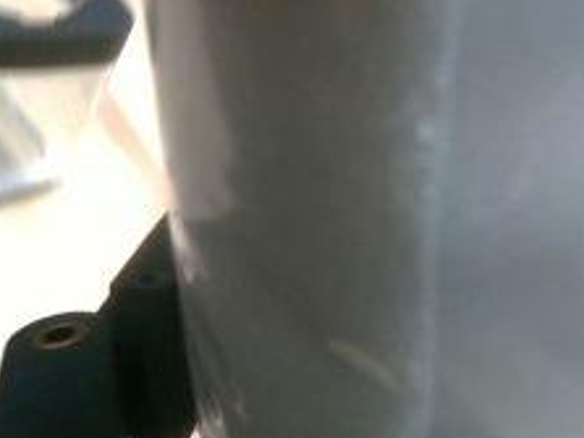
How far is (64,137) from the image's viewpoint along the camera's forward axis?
25.9 cm

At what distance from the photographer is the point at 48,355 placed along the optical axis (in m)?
0.067

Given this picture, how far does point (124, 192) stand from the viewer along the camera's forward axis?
257mm

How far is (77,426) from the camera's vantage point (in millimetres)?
57

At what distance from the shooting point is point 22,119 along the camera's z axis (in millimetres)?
254

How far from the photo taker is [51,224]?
22.9 centimetres

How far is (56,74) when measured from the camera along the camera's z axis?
186mm

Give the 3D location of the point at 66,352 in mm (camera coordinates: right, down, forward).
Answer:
(-25, 15, 67)

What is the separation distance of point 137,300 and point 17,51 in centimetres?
12.5

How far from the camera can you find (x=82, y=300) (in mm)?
216

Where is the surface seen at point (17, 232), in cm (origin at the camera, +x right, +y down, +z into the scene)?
(-10.1, 0.4, 22.0)

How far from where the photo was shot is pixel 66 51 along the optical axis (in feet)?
0.587

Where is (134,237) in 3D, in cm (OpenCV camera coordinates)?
(-6.5, 0.7, 24.5)
